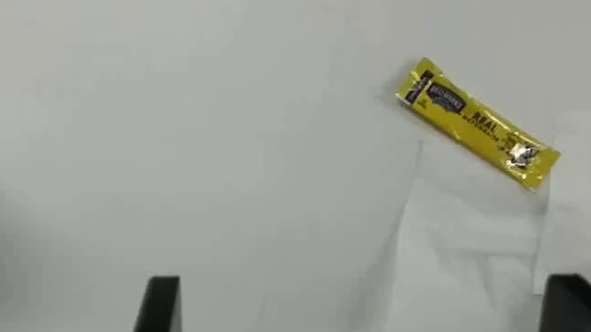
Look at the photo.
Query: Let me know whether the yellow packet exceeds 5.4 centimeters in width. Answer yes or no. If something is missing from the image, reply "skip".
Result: no
